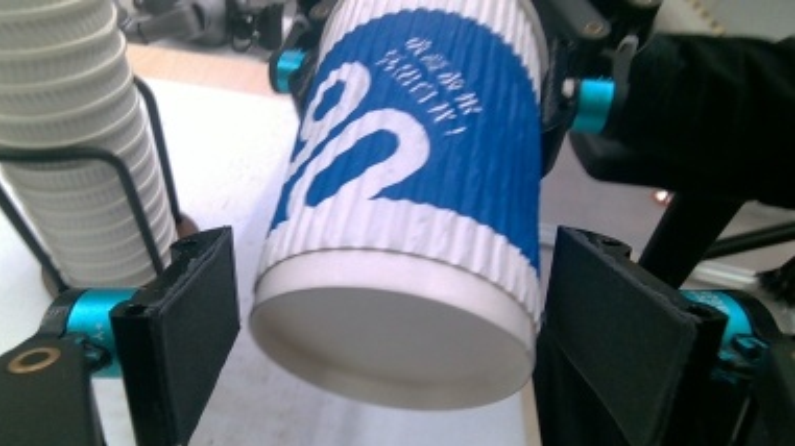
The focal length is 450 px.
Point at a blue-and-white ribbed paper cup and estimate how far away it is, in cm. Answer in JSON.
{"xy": [422, 336], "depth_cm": 9.6}
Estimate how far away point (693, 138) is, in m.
0.307
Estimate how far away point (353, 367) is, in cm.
11.2
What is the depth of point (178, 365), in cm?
7.8
